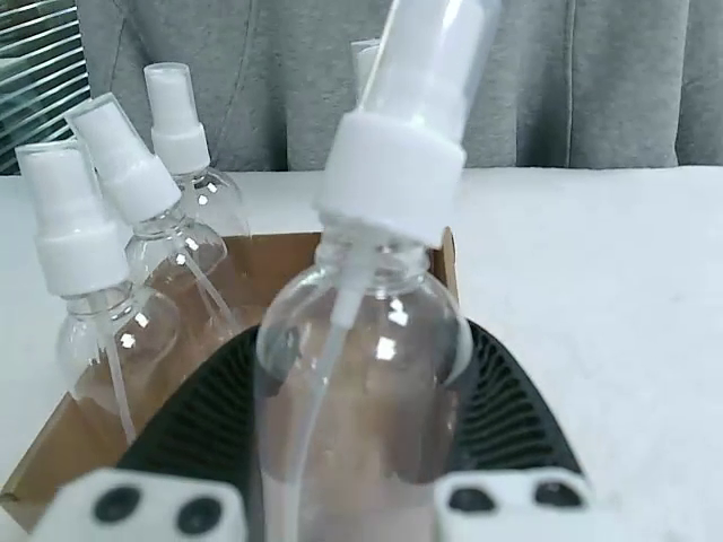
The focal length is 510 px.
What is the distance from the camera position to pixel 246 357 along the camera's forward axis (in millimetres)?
113

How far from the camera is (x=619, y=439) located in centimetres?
23.0

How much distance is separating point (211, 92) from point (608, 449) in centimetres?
37.8

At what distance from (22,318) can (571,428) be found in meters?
0.368

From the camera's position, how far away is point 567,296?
1.044 ft

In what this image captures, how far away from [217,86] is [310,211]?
0.407 ft

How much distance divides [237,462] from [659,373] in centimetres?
24.0

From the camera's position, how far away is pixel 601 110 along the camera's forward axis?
0.403 meters

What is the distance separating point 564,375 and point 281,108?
29.2 cm

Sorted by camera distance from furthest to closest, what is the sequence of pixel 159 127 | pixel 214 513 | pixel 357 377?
pixel 159 127 → pixel 357 377 → pixel 214 513

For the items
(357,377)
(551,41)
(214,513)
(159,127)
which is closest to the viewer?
(214,513)

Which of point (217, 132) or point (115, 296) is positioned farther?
point (217, 132)

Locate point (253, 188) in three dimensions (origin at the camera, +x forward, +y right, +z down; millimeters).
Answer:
(468, -109, -77)

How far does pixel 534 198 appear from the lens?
42.5 cm

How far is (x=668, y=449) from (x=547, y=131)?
0.925 ft

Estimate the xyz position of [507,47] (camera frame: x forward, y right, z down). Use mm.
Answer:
(357, 95, -156)

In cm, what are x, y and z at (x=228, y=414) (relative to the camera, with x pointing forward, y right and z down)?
(9.7, -2.7, 2.7)

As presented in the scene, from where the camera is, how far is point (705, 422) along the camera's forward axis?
23.3cm

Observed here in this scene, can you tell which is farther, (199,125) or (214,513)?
(199,125)

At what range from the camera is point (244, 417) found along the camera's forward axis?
0.324 ft

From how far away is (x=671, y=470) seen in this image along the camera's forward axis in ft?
0.707

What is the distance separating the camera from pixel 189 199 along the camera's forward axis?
0.740 ft
